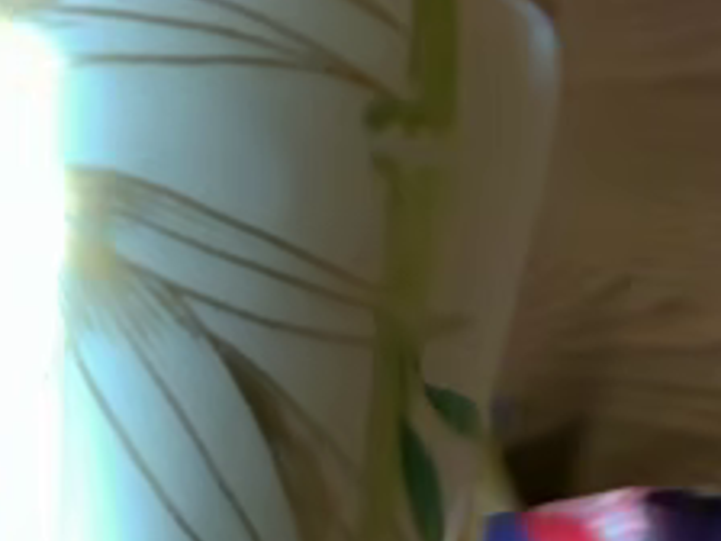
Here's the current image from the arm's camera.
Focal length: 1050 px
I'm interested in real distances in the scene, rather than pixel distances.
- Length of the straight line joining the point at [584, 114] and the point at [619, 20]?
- 0.047 meters
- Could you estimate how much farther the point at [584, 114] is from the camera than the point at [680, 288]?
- 0.112 meters
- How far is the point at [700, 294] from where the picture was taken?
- 0.438 meters
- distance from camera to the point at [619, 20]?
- 0.550 meters
